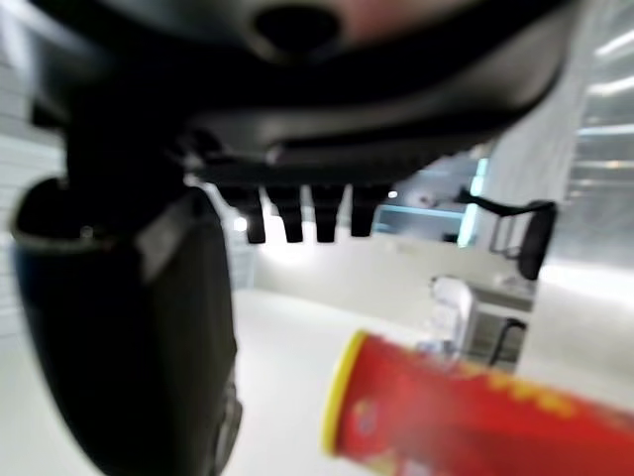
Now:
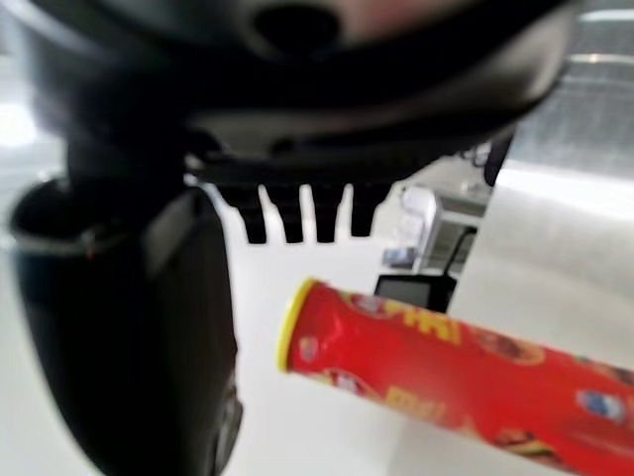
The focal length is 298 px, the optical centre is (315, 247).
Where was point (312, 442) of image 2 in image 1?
out of view
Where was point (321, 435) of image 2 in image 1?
out of view
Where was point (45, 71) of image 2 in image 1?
on the gripper
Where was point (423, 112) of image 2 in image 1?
on the gripper
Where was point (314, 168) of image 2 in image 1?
on the gripper
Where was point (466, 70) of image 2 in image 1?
on the gripper
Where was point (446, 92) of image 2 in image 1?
on the gripper
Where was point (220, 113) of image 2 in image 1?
on the gripper
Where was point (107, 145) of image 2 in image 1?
on the gripper
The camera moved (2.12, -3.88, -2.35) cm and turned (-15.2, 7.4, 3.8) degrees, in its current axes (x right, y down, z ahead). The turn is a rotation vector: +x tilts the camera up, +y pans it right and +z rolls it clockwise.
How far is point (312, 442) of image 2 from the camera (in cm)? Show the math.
In image 1: out of view, so can't triangulate
Depth ≈ 83.2 cm
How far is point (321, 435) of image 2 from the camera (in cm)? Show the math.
In image 1: out of view, so can't triangulate
Depth ≈ 85.2 cm
